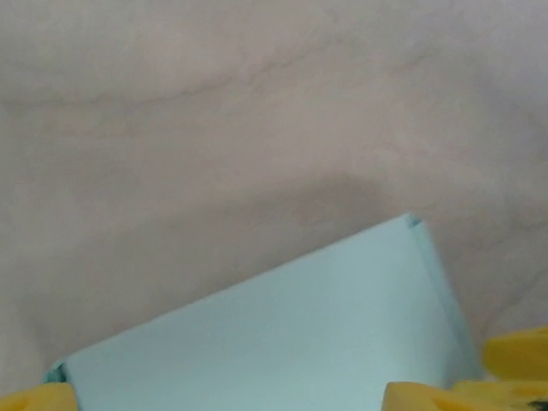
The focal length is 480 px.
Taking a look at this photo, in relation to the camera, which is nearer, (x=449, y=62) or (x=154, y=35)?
(x=154, y=35)

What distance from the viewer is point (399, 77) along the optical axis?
0.275 meters

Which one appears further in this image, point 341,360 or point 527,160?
point 527,160

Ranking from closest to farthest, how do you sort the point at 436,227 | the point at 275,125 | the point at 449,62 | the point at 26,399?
1. the point at 26,399
2. the point at 275,125
3. the point at 436,227
4. the point at 449,62

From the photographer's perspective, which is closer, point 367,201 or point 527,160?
point 367,201

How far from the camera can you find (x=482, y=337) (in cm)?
25.9

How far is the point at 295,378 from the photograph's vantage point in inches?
6.76

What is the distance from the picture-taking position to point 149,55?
212 millimetres

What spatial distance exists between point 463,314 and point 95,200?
19.3cm

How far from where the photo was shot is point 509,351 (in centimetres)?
23.0

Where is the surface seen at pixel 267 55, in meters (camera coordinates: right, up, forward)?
(-0.003, 0.074, 0.239)

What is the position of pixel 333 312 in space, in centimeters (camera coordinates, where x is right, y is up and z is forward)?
(2.2, -4.1, 18.2)

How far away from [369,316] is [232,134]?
99 mm

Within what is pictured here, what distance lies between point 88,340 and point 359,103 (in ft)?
0.578

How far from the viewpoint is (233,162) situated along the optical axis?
0.715 feet

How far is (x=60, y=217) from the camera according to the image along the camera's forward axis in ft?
0.588

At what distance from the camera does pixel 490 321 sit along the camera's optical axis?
0.866ft

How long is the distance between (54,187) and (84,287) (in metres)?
0.041

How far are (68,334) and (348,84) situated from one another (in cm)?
18.2

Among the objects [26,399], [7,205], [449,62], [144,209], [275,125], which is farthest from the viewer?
[449,62]

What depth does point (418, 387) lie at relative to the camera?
8.7 cm

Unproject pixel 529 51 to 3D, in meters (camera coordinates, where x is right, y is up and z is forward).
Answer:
(0.164, 0.099, 0.330)

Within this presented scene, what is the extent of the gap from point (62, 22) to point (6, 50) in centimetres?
2.7
